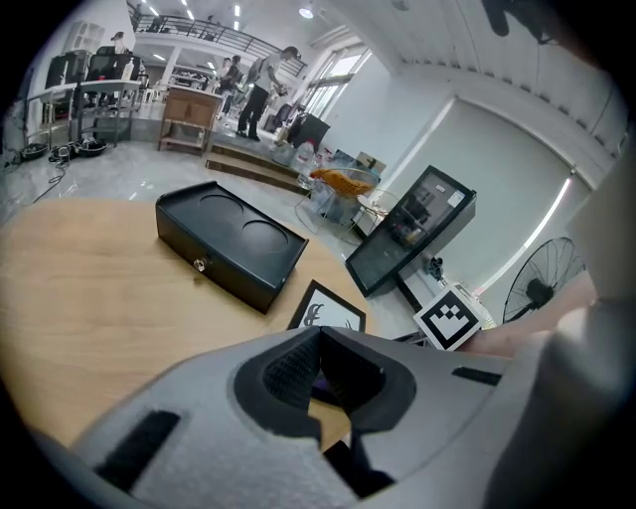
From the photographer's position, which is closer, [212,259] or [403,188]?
[212,259]

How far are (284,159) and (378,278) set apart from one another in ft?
6.95

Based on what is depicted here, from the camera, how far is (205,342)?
0.15 metres

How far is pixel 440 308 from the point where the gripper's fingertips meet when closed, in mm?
146

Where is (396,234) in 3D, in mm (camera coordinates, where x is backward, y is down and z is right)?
(-1022, -132, 586)

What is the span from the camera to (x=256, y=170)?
1.69 m

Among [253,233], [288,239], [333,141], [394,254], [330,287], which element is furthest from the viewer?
[333,141]

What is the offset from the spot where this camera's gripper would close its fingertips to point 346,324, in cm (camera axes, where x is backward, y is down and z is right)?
(-17.4, 9.5, 5.3)

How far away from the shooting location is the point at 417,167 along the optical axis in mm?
1635

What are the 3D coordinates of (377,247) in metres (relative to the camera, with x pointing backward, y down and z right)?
(-1.146, -0.040, 0.485)

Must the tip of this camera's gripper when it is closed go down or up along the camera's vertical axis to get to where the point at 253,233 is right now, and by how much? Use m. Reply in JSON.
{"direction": "up", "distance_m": 0.086}

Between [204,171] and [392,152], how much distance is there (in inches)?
92.45

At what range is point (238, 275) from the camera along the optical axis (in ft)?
0.61

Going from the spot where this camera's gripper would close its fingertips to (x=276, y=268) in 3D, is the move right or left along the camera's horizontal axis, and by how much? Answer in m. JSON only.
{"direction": "left", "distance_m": 0.066}

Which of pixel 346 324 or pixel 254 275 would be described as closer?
pixel 254 275

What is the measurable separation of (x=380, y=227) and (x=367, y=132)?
201.8 cm

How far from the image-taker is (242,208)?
269mm

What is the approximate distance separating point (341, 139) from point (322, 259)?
3.02 m

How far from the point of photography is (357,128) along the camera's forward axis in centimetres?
216.6

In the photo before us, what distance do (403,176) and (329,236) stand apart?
1.41 meters

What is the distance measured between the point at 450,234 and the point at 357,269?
78.9cm

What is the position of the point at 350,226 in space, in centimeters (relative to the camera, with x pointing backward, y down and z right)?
(-219.9, -39.0, 50.8)

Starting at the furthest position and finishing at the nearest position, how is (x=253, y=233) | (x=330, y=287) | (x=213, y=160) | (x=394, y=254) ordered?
(x=213, y=160), (x=394, y=254), (x=330, y=287), (x=253, y=233)

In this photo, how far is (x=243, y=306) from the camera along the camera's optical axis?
21.2 cm

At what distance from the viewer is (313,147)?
2156mm

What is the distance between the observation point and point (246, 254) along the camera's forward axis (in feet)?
0.67

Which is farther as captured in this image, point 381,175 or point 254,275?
point 381,175
